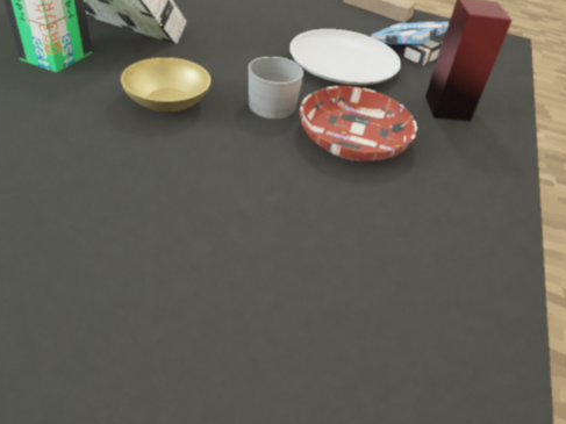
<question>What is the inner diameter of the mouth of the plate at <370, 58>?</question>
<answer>approx. 5.0 inches</answer>
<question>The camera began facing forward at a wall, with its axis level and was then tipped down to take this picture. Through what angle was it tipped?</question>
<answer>approx. 44°</answer>
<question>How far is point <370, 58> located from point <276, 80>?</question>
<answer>approx. 6.2 inches</answer>
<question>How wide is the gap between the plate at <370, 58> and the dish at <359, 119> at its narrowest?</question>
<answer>approx. 1.1 inches</answer>
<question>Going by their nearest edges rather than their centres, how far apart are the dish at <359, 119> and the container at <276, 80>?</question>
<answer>approx. 0.4 inches</answer>
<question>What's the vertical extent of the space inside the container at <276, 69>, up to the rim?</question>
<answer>approx. 1.3 inches</answer>
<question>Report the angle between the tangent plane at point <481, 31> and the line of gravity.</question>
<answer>approx. 0°</answer>
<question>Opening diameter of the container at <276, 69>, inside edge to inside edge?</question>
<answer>approx. 2.0 inches</answer>
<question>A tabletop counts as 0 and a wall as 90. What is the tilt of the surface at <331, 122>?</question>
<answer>approx. 0°</answer>
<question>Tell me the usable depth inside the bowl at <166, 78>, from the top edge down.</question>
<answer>approx. 0.9 inches</answer>
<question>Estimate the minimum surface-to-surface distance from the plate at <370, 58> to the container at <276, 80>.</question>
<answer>approx. 1.9 inches</answer>
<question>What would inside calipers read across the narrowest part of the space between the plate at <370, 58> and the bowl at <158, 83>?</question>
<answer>approx. 4.6 inches</answer>
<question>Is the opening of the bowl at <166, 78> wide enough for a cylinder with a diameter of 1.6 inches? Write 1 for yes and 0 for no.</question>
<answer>1</answer>
